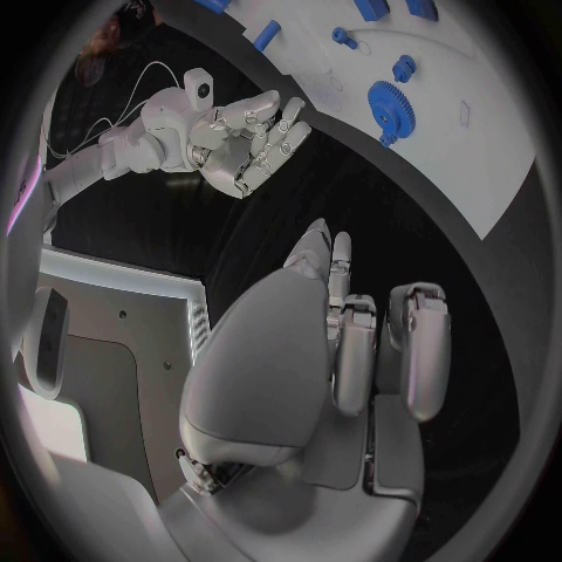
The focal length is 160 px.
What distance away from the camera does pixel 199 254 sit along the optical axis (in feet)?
4.591

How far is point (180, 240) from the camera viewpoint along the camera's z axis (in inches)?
46.48

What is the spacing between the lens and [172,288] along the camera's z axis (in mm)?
1348

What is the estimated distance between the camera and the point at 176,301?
1.323 m

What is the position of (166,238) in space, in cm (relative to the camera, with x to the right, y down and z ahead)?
(-97.9, -29.0, 109.2)

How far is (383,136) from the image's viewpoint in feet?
0.484

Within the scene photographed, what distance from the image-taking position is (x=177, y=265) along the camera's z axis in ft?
4.476

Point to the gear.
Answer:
(383, 107)

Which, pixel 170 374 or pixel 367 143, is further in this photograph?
pixel 170 374

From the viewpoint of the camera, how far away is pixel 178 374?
104.0 centimetres

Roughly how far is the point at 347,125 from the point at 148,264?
1693 millimetres

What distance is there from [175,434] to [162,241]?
1.238 metres

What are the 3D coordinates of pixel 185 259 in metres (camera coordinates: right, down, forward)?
(-0.958, -0.174, 1.363)

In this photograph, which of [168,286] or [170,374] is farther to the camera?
[168,286]

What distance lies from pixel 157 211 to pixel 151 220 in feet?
0.297

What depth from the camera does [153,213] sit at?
887 millimetres

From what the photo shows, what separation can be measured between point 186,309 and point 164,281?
32.3 centimetres
